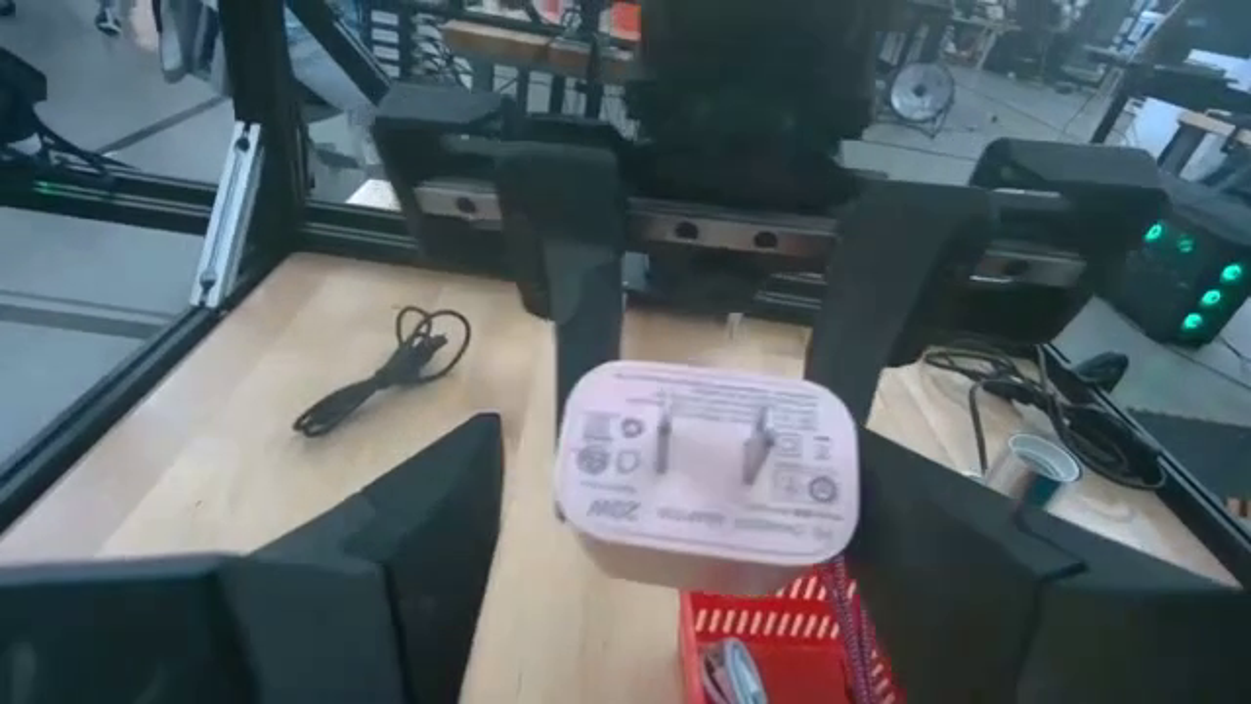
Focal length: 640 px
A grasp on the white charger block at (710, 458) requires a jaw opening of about 47 mm.
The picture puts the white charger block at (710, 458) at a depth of 98 mm.
